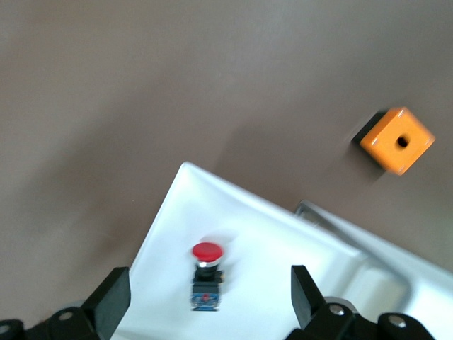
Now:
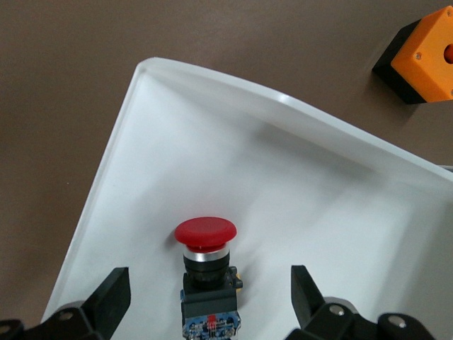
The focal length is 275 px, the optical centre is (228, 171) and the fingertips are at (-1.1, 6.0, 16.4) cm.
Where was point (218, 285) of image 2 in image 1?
[211, 279]
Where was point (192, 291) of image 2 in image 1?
[198, 280]
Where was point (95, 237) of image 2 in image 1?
[152, 245]
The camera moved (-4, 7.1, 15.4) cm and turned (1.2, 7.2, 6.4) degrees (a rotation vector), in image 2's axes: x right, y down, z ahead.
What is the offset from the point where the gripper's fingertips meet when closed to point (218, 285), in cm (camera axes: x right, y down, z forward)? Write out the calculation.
In image 1: (211, 279)
Lens distortion: small, but there's too little parallax to triangulate reliably
Estimated depth ≈ 17.6 cm
Right of the camera = (x - centre x) * depth / focal length = (218 - 228) * 17.6 / 275 = -0.6 cm
Down from the camera = (y - centre y) * depth / focal length = (285 - 171) * 17.6 / 275 = 7.3 cm
From the fingertips = (right, down, depth) - fingertips = (-0.6, 7.3, 17.6) - (-1.1, 6.0, 16.4) = (0.5, 1.3, 1.2) cm
Between the fingers? maybe
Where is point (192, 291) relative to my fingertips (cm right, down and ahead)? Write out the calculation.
In image 1: (198, 280)
Lens distortion: small
Without the rotation = (198, 280) rotated by (-1.2, -7.2, -6.4) degrees = (175, 294)
Parallax in x = 175 - 192 = -17 px
Pixels from centre = 175 - 228 = -53 px
Depth = (focal length * move right - pixels from centre * move ahead) / parallax = (275 * (-4) - (-53) * 15.4) / (-17) = (-1100 - (-816.2)) / (-17) = -283.8 / (-17) = 16.7 cm
Right of the camera = (x - centre x) * depth / focal length = (192 - 228) * 16.7 / 275 = -2.2 cm
Down from the camera = (y - centre y) * depth / focal length = (291 - 171) * 16.7 / 275 = 7.3 cm
From the fingertips = (right, down, depth) - fingertips = (-2.2, 7.3, 16.7) - (-1.1, 6.0, 16.4) = (-1.1, 1.3, 0.3) cm
Between the fingers? maybe
